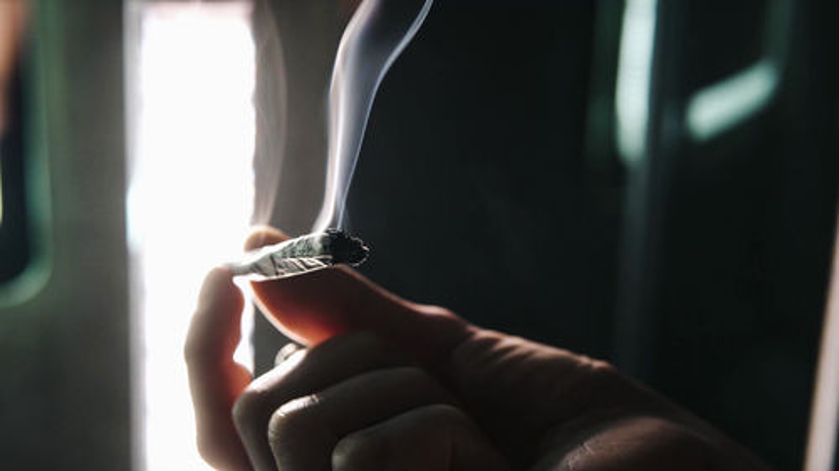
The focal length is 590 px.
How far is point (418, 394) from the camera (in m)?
0.225
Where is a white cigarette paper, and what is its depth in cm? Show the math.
Location: (301, 255)
Endpoints: (230, 269), (366, 247)
Span in the image = √((366 - 230)² + (269 - 247)²) = 138 px
True span ≈ 4.0 cm
Distance = focal length · true span / span in the image = 590 · 4.0 / 138 = 17.1 cm
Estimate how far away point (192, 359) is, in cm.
23.1
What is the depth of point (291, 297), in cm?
24.9
